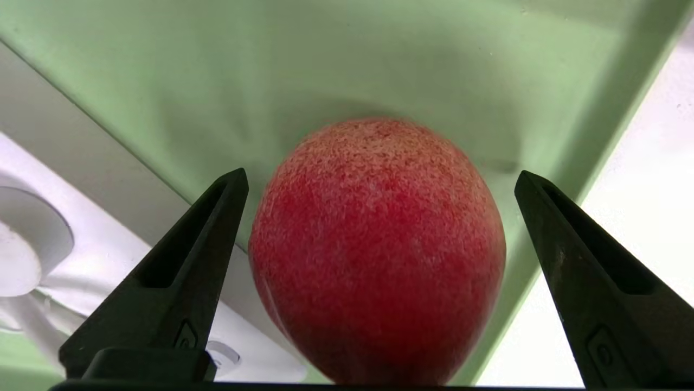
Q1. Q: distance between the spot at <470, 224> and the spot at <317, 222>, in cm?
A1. 3.3 cm

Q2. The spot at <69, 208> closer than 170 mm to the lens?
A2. yes

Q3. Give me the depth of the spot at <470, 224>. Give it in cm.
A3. 7.4 cm

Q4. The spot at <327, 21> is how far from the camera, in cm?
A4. 11.1 cm

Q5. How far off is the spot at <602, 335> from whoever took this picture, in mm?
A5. 74 mm

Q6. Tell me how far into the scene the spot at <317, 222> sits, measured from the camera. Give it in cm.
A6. 7.8 cm

